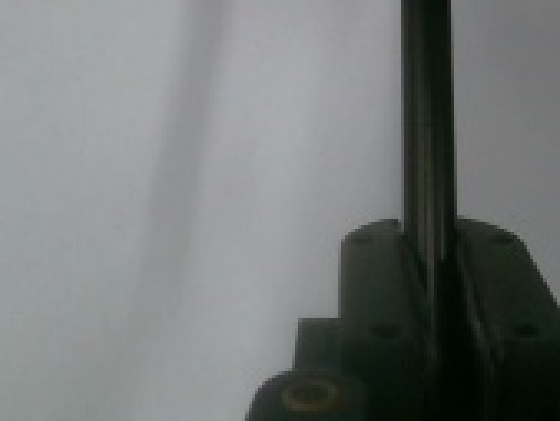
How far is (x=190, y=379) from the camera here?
5.74 inches

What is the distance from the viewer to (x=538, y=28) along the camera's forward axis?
0.17 metres

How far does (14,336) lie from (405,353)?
9.3cm

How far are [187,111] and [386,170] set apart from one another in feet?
0.14

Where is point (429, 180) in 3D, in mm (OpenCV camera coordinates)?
(22, -4, 105)

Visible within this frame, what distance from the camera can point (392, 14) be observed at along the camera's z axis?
0.16 meters

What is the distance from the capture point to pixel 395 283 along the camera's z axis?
0.303ft

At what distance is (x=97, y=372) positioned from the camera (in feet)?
0.47

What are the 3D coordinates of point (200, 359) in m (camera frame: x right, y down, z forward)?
(-0.016, 0.030, 0.147)

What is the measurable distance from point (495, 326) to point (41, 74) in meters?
0.11

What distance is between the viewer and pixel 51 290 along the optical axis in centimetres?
14.6

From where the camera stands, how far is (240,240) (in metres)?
0.15

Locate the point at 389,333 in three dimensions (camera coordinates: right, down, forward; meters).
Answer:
(0.013, 0.014, 0.083)

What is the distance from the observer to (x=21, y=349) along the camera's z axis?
0.14 meters

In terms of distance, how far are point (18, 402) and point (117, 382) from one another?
0.061ft

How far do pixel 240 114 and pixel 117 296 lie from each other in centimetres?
4.5

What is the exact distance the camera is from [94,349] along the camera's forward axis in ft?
0.48
